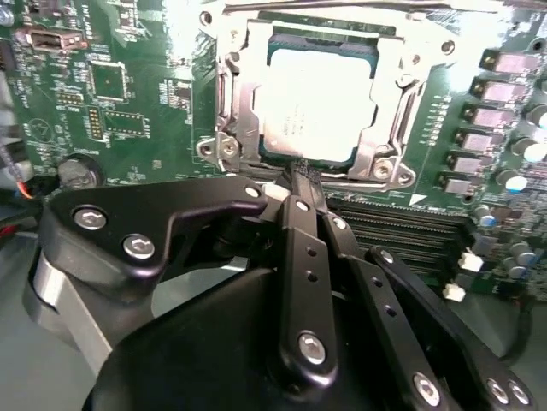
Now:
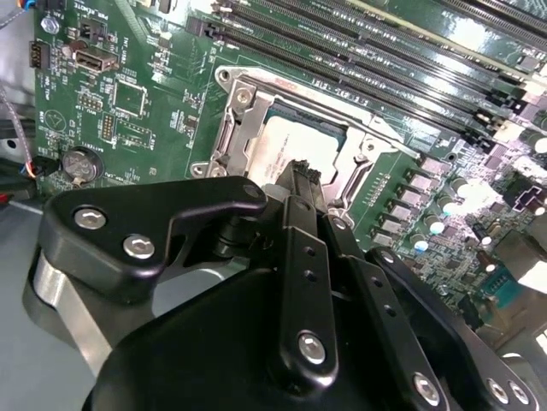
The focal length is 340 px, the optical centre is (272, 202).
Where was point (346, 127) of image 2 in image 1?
[375, 40]
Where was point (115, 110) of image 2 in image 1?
[98, 100]
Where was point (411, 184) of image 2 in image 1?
[485, 99]
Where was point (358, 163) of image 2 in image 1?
[403, 89]
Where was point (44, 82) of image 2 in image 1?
[18, 88]
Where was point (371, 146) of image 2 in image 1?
[416, 58]
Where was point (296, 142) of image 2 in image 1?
[313, 79]
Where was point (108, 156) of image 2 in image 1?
[105, 158]
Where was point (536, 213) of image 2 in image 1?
out of view
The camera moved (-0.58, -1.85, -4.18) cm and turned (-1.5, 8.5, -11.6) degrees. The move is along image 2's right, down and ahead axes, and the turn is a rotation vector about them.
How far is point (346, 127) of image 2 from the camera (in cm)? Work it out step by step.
Match in image 1: (375, 40)
Lens distortion: small
With the camera's turn undone = (375, 40) rotated by (1.5, -8.5, 11.6) degrees = (353, 54)
Disparity in y = 54 − 127 = -73 px
Pixels from centre = 54 − 202 = -148 px
Depth = (focal length × move down − pixels from centre × move ahead) ÷ disparity = (340 × (-1.85) − (-148) × (-4.18)) ÷ (-73) = (-629 − 618.64) ÷ (-73) = -1247.64 ÷ (-73) = 17.1 cm
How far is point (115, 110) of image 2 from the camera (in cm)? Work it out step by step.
Match in image 1: (98, 100)
Lens distortion: small
With the camera's turn undone = (98, 100) rotated by (1.5, -8.5, 11.6) degrees = (55, 39)
Disparity in y = 39 − 110 = -71 px
Pixels from centre = 39 − 202 = -163 px
Depth = (focal length × move down − pixels from centre × move ahead) ÷ disparity = (340 × (-1.85) − (-163) × (-4.18)) ÷ (-71) = (-629 − 681.34) ÷ (-71) = -1310.34 ÷ (-71) = 18.5 cm
